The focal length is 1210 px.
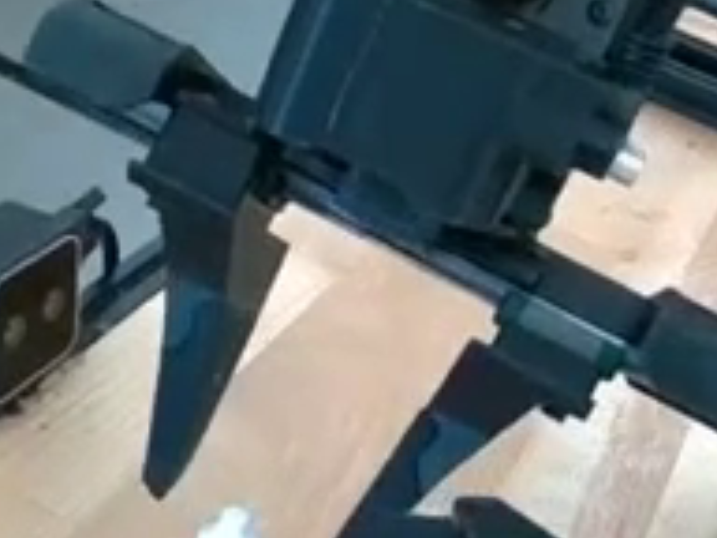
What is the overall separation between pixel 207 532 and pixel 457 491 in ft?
0.384

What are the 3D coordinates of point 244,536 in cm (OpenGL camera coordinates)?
(-2.7, -6.3, -28.3)

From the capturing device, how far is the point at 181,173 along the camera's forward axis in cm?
26.6

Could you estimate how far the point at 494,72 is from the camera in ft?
0.673

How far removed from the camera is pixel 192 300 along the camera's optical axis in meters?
0.274

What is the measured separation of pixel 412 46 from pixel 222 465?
0.618 ft

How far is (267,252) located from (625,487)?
0.551 ft

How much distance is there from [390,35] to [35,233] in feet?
0.560

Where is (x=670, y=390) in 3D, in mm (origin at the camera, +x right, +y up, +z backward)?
(63, -25, -246)

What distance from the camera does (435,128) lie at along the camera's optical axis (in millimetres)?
211

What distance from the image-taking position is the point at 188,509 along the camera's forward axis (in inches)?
13.48

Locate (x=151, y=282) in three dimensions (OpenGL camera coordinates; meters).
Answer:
(-0.074, -0.005, -0.429)

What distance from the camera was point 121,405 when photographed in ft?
1.217

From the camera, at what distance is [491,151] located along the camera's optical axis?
208 millimetres

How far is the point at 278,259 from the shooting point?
12.12 inches

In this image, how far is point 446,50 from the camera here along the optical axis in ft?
0.678
